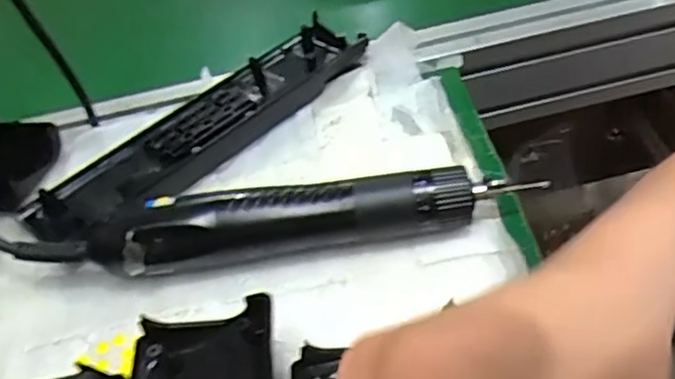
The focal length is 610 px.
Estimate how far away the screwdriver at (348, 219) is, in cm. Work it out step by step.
Edges: (88, 246), (549, 181)
Actual span across the line of sight ≈ 25.0 cm
Apparent span = √((549 − 88)² + (246 − 181)²) = 466 px
Depth = focal length × actual span ÷ apparent span = 610 × 25.0 ÷ 466 = 32.7 cm
